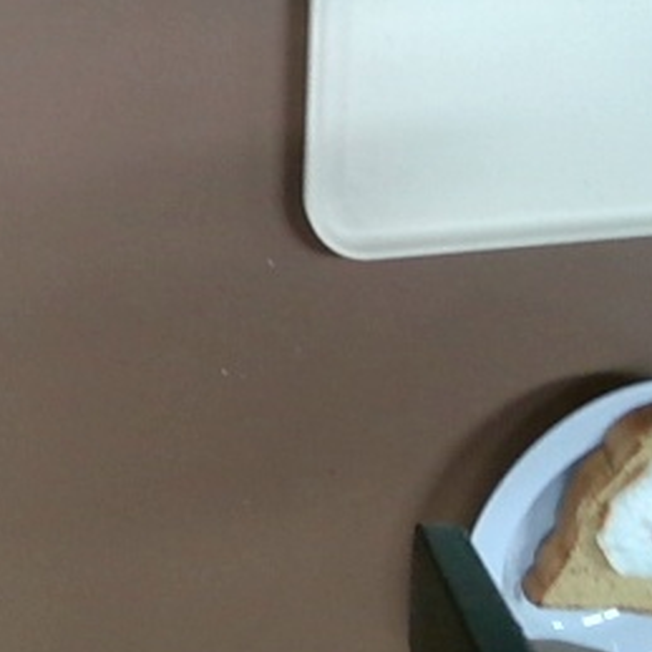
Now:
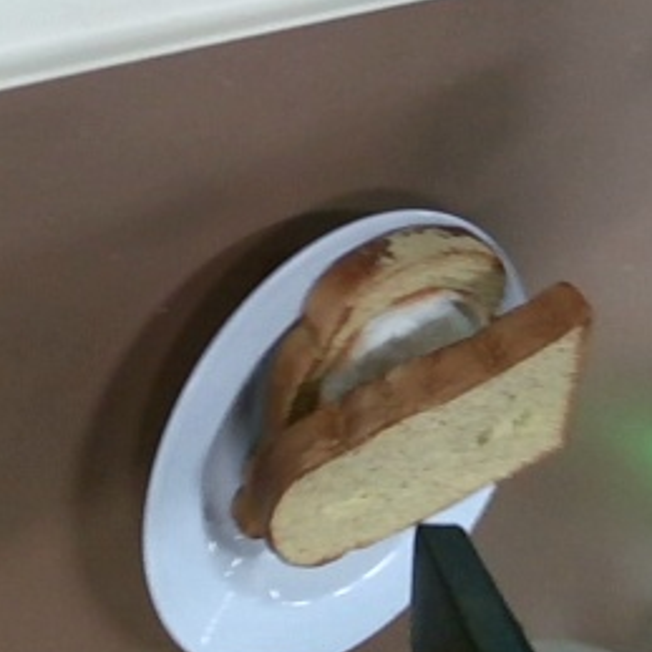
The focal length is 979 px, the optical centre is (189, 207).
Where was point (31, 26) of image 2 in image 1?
[447, 216]
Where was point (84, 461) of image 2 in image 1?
[423, 514]
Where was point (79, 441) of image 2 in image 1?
[422, 498]
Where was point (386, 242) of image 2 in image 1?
out of view
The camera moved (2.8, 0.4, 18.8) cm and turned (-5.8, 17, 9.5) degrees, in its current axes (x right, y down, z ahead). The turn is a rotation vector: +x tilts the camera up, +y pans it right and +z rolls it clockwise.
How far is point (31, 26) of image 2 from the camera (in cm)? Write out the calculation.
In image 1: (447, 216)
Lens distortion: small
With the camera's turn undone = (447, 216) rotated by (5.8, -17, -9.5) degrees = (142, 100)
Disparity in x = 142 - 31 = 111 px
Pixels from centre = 142 - 189 = -47 px
Depth = (focal length * move right - pixels from centre * move ahead) / disparity = (979 * 2.8 - (-47) * 18.8) / 111 = (2741.2 - (-883.6)) / 111 = 3624.8 / 111 = 32.7 cm
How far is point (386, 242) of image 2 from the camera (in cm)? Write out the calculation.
In image 1: out of view, so can't triangulate
Estimated depth: about 38.5 cm
